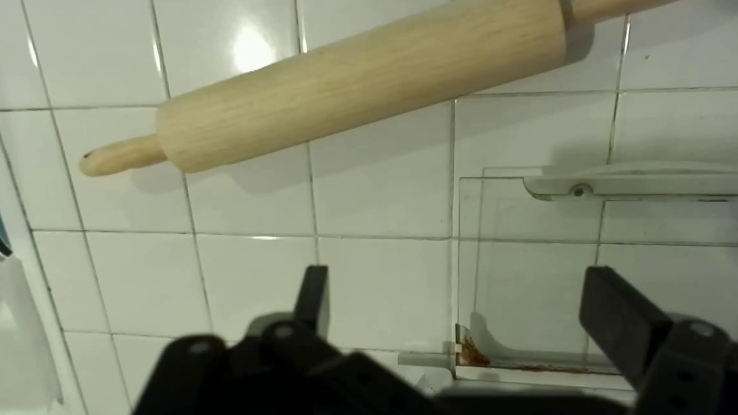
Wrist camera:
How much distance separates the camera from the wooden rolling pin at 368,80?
294 mm

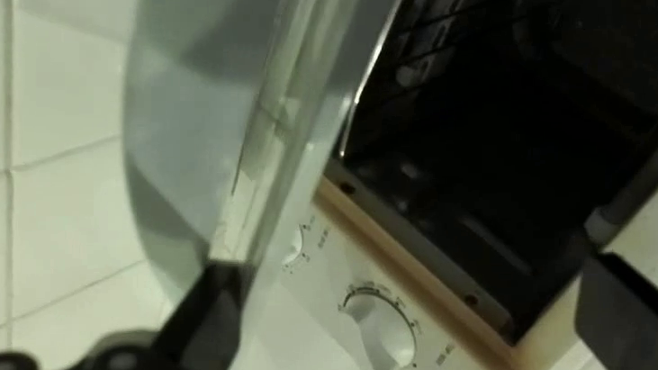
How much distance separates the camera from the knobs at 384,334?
297 mm

